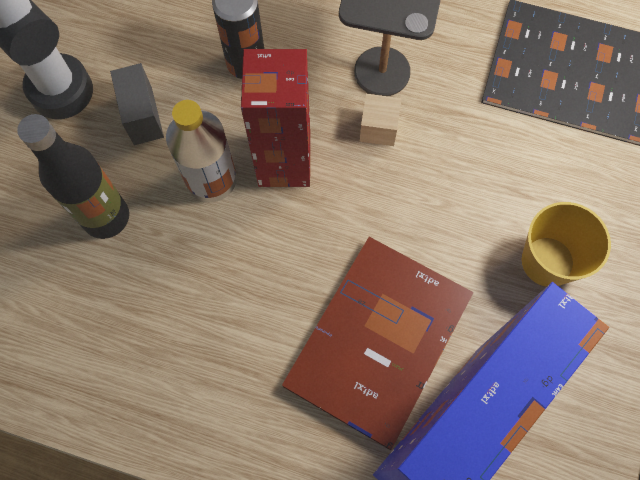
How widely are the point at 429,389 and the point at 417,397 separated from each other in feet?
0.082

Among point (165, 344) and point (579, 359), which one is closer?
point (579, 359)

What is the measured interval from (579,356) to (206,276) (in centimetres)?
46.6

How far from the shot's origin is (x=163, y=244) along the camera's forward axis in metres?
0.878

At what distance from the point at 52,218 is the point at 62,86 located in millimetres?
166

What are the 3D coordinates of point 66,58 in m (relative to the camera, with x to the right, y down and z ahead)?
(-0.326, -0.233, 0.923)

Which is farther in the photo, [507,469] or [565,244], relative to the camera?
[565,244]

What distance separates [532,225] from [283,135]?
0.292m

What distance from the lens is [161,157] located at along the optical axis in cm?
91.5

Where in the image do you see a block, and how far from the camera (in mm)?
(380, 119), 881 mm

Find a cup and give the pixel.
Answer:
(565, 244)

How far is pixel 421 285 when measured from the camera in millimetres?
842

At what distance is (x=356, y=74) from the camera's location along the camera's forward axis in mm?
943

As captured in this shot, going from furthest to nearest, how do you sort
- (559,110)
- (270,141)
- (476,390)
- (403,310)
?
1. (559,110)
2. (403,310)
3. (270,141)
4. (476,390)

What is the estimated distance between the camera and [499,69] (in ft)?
3.092

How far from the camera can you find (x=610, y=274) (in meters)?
0.861

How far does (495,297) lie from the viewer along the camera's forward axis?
853 millimetres

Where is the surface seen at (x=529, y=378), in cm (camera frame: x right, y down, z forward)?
(15.6, 10.3, 53.4)

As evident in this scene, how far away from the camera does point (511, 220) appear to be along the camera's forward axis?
884 mm
